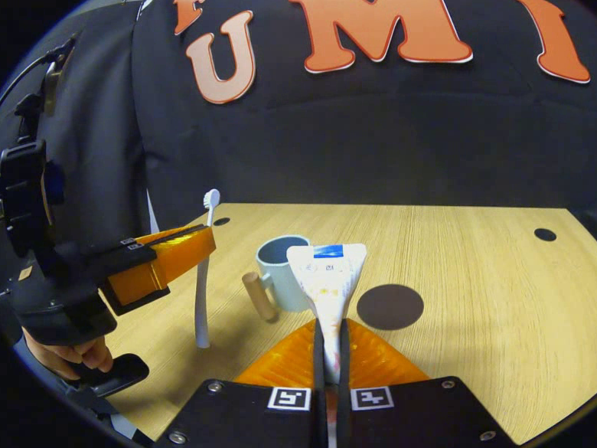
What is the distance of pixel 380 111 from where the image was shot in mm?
436

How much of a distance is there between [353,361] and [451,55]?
524 millimetres

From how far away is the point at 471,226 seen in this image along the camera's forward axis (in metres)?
0.396

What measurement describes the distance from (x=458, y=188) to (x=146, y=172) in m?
1.014

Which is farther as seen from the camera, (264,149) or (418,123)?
(264,149)

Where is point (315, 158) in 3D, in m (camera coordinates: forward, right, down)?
(0.587, 0.040, -0.185)

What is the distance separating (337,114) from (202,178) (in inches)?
21.87

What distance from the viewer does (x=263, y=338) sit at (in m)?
0.285

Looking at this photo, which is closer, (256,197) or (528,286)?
(528,286)

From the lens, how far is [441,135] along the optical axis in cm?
40.4

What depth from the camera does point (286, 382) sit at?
0.079m

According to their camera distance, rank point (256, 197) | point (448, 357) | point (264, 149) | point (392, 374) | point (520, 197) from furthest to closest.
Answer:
1. point (256, 197)
2. point (264, 149)
3. point (520, 197)
4. point (448, 357)
5. point (392, 374)

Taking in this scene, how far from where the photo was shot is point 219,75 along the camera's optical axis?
1.807 feet

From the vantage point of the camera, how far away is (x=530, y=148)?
0.299 m

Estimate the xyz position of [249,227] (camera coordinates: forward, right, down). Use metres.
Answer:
(0.622, -0.128, 0.009)

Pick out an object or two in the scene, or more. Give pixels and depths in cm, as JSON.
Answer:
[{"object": "wooden handle", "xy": [258, 295], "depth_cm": 27.4}, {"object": "wooden desktop", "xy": [486, 316], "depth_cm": 21.2}, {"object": "toothpaste", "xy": [327, 279], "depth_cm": 14.0}]

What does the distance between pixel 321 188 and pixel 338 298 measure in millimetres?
530

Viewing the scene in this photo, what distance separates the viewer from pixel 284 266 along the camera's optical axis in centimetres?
27.8
